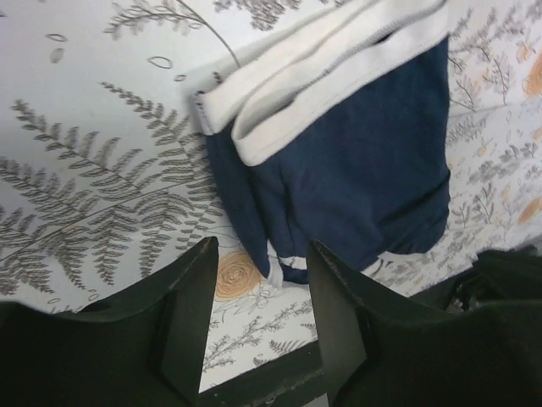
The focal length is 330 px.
Counting only the direction the gripper points, the navy fabric located at column 358, row 186 is ahead of the jaw tips by 5.7 centimeters.
To line the gripper up with the navy fabric located at column 358, row 186, it needs to move 5.8 centimeters to the right.
